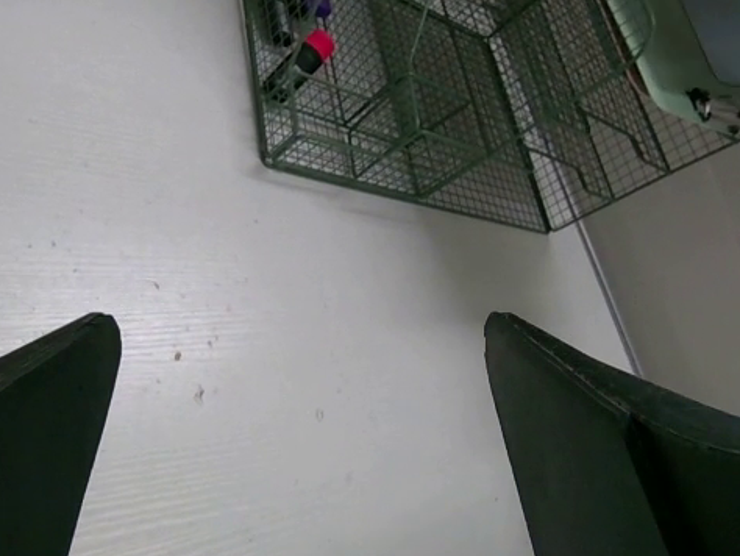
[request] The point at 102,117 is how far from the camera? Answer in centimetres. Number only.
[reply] 39.3
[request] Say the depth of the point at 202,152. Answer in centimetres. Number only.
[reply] 43.9
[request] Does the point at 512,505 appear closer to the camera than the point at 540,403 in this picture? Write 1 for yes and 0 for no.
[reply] 0
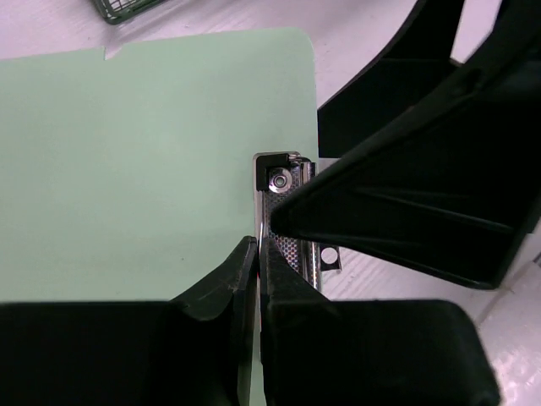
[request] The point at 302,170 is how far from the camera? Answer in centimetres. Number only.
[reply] 15.1
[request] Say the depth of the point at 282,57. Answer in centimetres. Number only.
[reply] 15.4
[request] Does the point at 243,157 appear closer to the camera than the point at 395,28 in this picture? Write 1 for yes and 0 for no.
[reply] 1
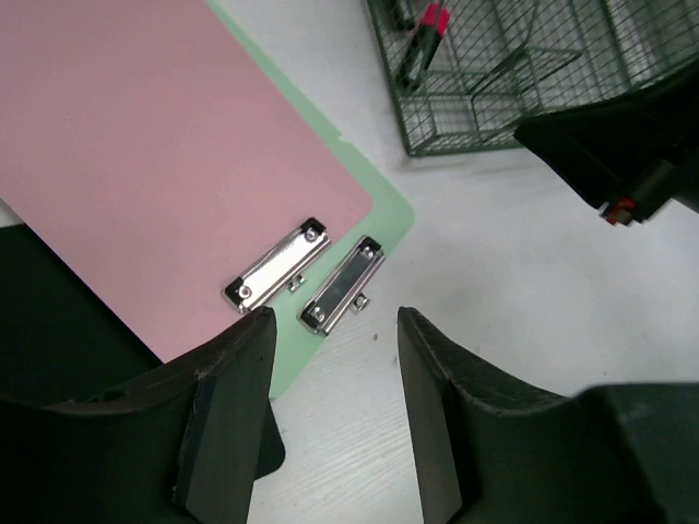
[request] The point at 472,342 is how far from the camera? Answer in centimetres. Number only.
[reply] 40.9
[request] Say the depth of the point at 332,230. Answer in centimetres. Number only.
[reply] 36.6
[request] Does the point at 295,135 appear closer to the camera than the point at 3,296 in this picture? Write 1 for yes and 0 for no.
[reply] 0
